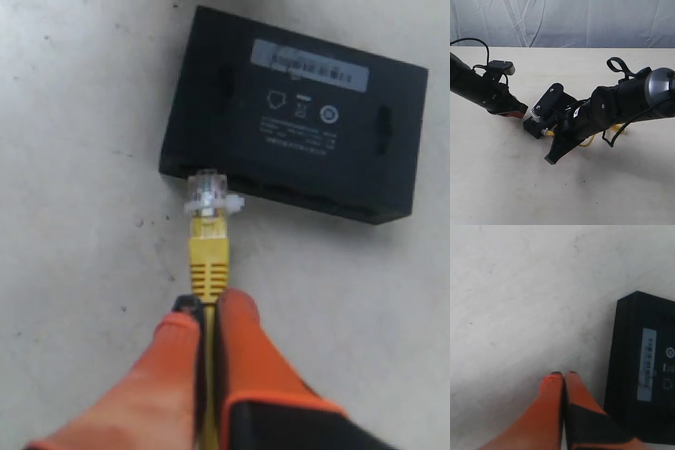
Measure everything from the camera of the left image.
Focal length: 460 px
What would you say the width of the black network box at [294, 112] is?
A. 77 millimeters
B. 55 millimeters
B. 55 millimeters
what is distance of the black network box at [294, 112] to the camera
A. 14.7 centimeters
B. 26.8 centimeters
A. 14.7 centimeters
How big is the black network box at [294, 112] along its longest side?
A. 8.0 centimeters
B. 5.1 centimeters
A. 8.0 centimeters
